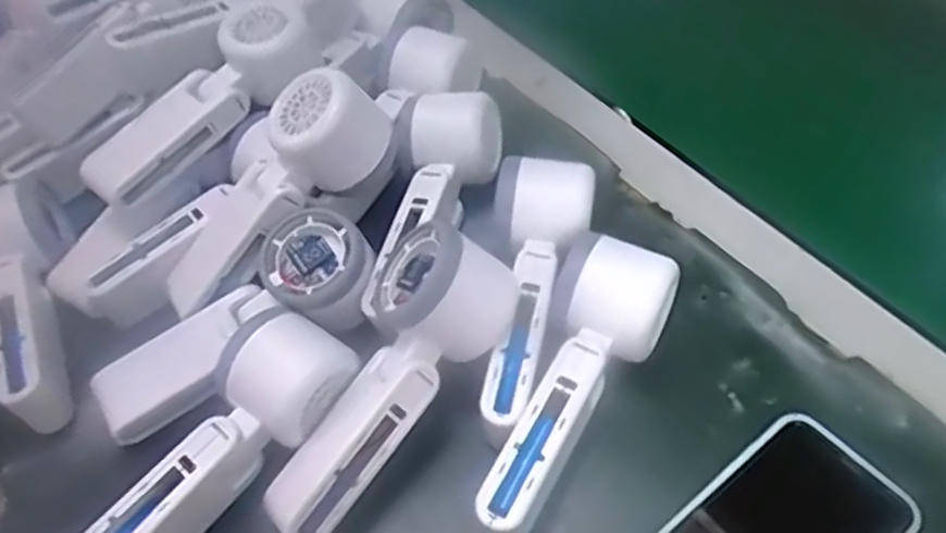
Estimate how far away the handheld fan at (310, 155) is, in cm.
43.9
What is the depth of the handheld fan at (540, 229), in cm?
40.3
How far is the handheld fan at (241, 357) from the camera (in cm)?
42.3
